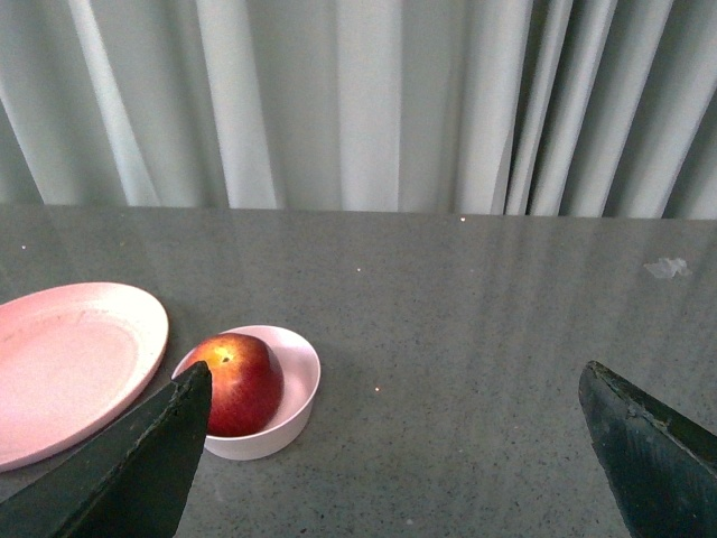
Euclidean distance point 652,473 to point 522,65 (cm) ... 59.0
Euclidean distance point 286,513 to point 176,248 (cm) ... 42.7
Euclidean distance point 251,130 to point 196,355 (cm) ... 41.4
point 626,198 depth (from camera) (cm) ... 68.3
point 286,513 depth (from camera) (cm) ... 31.2
